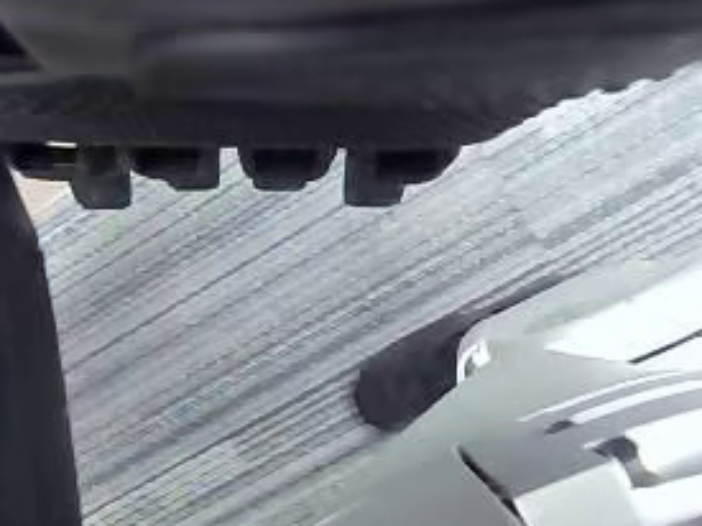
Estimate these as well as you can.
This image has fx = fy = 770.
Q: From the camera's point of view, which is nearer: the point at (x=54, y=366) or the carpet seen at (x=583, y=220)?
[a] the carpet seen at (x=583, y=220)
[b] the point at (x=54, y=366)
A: b
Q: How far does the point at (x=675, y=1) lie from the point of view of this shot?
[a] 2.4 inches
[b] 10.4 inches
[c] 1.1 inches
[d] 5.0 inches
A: a
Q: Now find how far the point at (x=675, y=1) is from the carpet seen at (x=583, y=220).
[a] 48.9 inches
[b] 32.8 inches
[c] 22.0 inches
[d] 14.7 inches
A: c
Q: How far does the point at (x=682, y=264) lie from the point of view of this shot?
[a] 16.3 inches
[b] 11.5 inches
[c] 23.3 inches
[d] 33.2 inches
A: c
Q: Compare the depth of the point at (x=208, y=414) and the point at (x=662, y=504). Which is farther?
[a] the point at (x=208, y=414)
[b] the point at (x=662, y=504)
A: a
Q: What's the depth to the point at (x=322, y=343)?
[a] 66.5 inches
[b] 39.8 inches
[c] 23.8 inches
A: c
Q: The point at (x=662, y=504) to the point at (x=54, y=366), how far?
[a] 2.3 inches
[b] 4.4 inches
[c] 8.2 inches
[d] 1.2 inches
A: a
